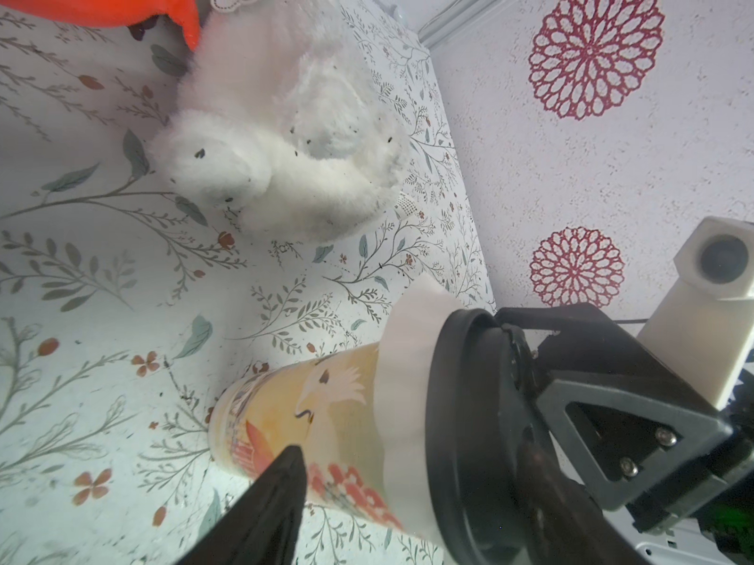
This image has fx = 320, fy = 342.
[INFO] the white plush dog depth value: 18 centimetres.
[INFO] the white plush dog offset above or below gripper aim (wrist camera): Up: 8 centimetres.
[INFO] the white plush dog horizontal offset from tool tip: Left: 9 centimetres.
